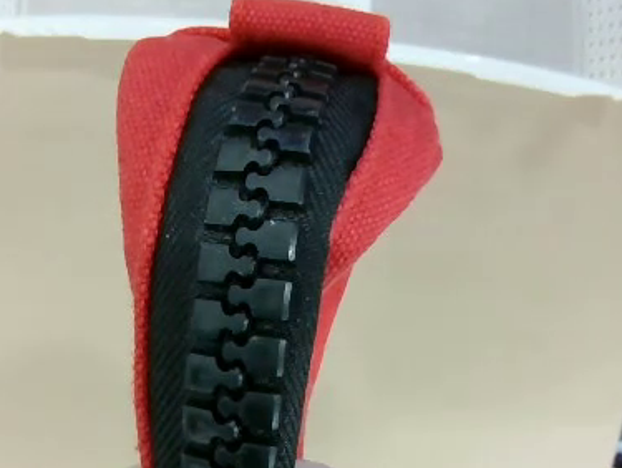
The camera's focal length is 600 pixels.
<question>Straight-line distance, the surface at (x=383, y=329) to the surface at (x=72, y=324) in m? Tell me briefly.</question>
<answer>My estimate is 0.210 metres.</answer>
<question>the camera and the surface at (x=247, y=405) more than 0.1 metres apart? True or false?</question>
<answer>False</answer>
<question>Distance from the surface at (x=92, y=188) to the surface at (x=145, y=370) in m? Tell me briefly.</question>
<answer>0.312 metres or so.</answer>
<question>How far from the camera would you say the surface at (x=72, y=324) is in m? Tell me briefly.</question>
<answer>0.367 metres from the camera.</answer>
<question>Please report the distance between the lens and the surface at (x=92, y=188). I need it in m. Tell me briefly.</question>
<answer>About 0.361 metres from the camera.</answer>
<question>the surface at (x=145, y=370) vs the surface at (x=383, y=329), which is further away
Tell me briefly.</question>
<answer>The surface at (x=383, y=329).</answer>
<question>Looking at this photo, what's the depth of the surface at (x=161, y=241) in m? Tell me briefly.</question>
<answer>I'd say 0.075 metres.</answer>
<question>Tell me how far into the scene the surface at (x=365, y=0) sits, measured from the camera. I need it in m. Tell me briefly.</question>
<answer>The surface at (x=365, y=0) sits about 0.311 metres away.</answer>
